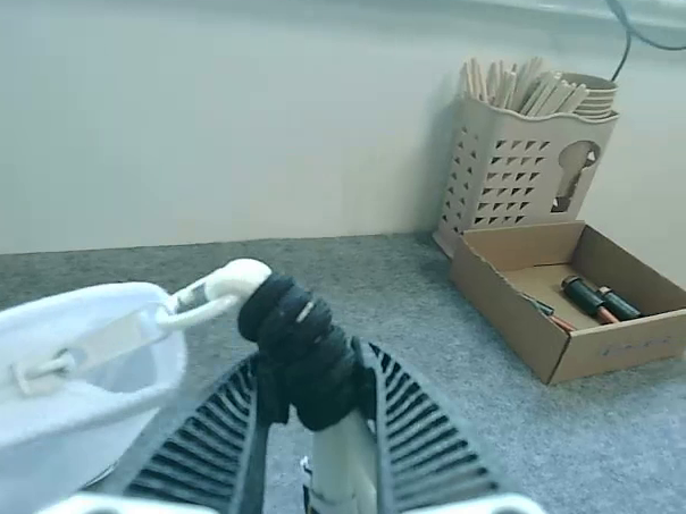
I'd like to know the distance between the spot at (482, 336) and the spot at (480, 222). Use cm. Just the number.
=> 12.4
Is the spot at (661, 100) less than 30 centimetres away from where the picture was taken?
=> Nope.
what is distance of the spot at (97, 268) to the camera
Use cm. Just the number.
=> 45.6
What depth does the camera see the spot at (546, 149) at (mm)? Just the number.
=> 481
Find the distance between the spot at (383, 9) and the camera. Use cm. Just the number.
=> 44.8
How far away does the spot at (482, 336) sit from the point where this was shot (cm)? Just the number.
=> 43.5
